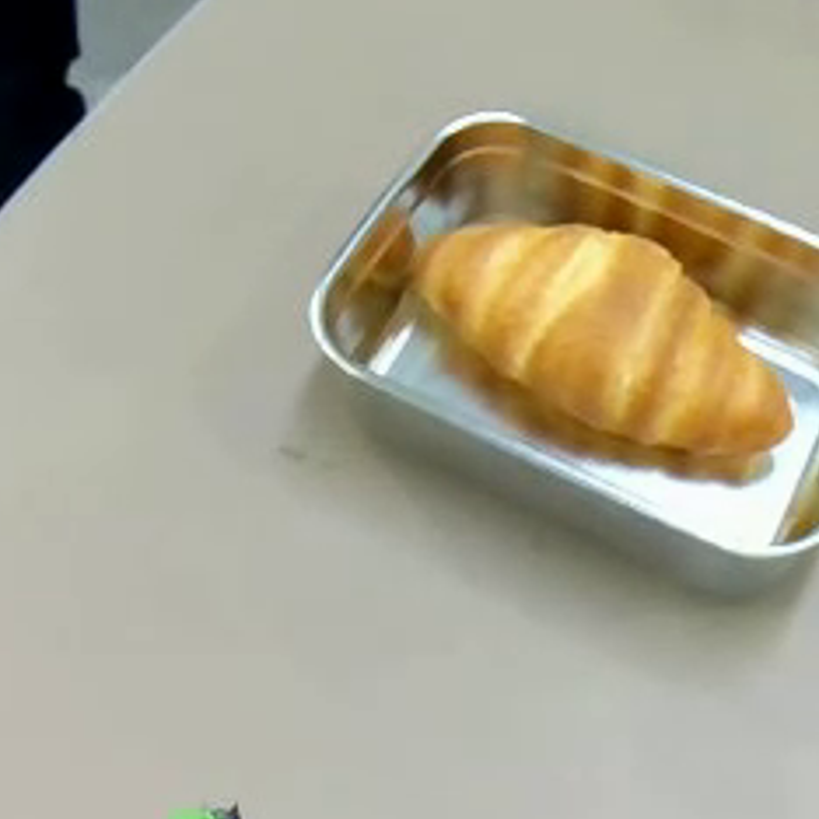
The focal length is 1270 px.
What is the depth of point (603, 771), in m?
0.39
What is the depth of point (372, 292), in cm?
44.2
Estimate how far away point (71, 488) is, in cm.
42.3
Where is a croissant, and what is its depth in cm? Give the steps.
Location: (586, 316)
Edges: (436, 240), (789, 417)
Size in pixels = sqrt((789 - 436)**2 + (417 - 240)**2) = 395 px
Actual size ~ 14.1 cm
Distance from the camera = focal length * actual size / size in pixels = 1270 * 14.1 / 395 = 45.3 cm
